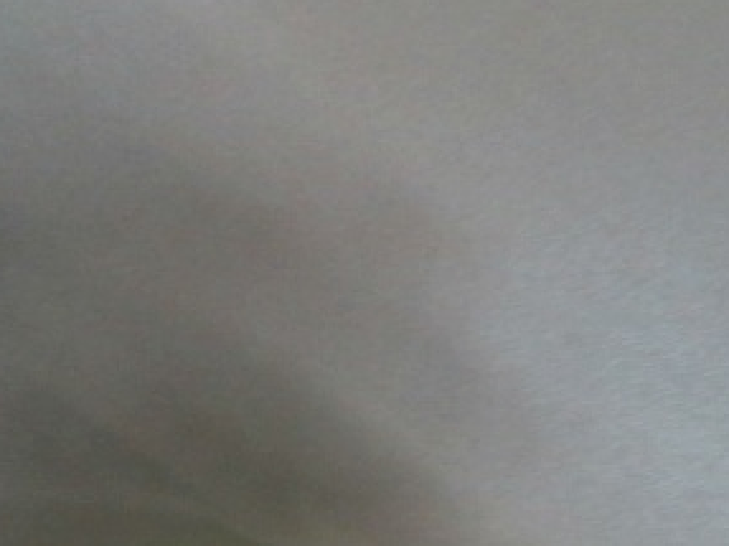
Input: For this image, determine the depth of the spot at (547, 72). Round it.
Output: The spot at (547, 72) has a depth from the camera of 23 centimeters.
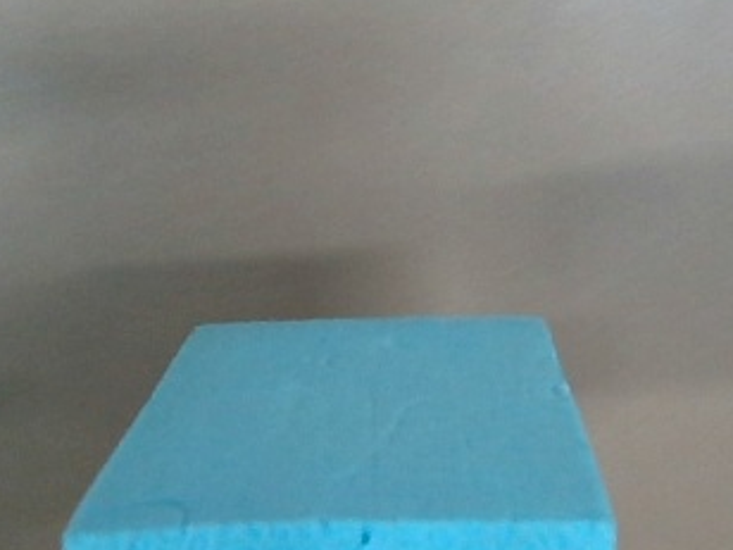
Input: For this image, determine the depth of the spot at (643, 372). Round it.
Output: The spot at (643, 372) has a depth from the camera of 25 centimeters.
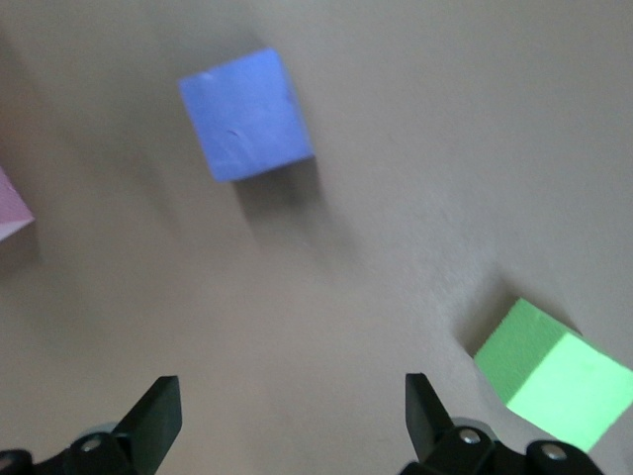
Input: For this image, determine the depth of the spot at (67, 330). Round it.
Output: The spot at (67, 330) has a depth from the camera of 31 centimeters.
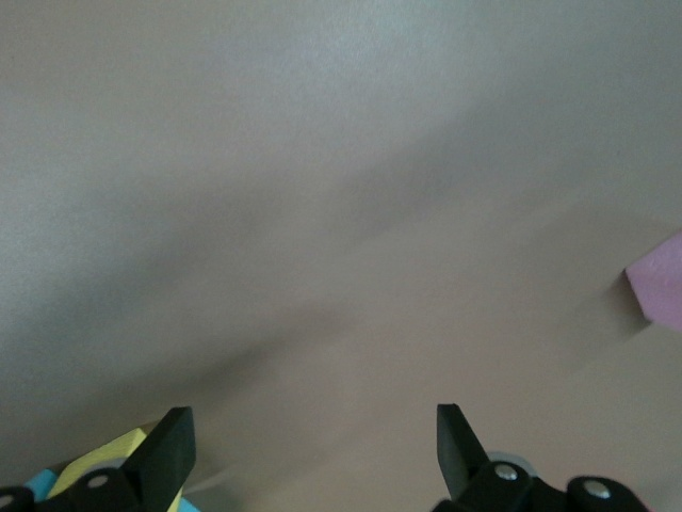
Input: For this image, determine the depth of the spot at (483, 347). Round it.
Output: The spot at (483, 347) has a depth from the camera of 35 centimeters.
